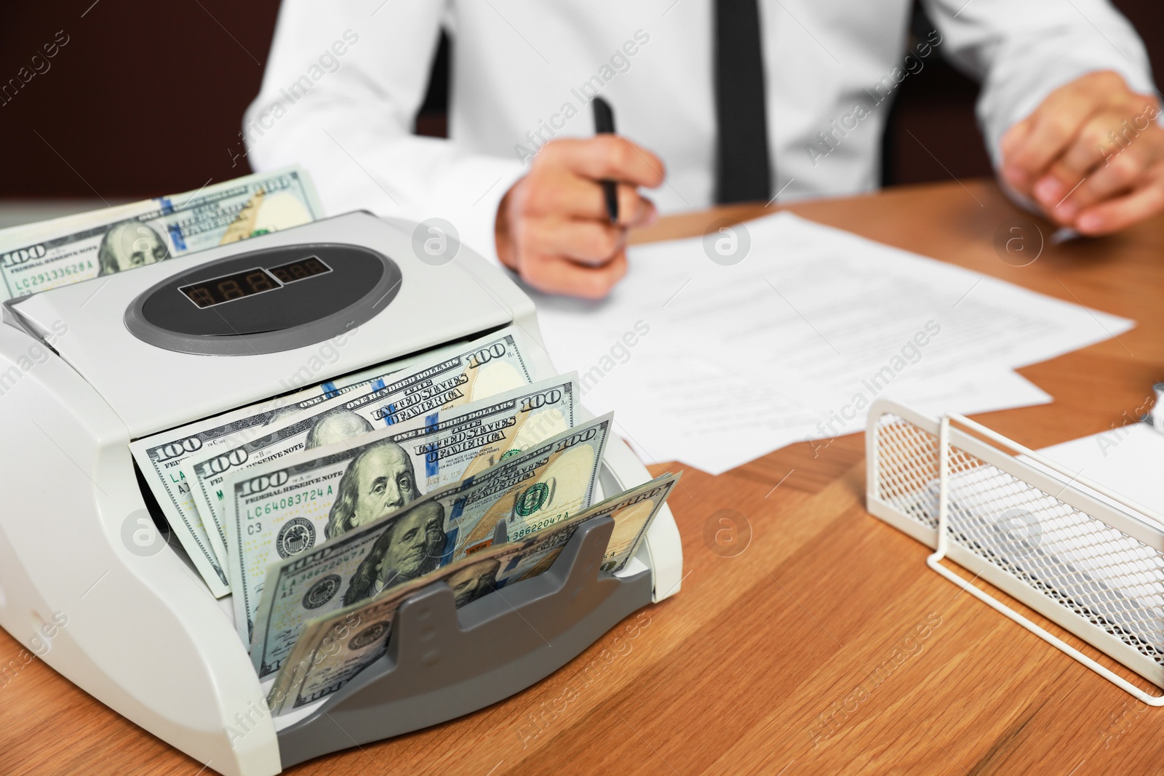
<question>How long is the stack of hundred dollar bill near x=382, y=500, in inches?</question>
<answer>6.4 inches</answer>
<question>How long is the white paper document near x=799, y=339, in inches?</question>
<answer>12.1 inches</answer>
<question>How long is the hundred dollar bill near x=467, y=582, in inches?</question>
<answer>5.7 inches</answer>
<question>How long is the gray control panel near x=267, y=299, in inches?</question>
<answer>3.9 inches</answer>
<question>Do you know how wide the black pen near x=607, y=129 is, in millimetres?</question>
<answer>10 millimetres</answer>
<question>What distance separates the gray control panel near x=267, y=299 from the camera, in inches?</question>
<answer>18.1 inches</answer>
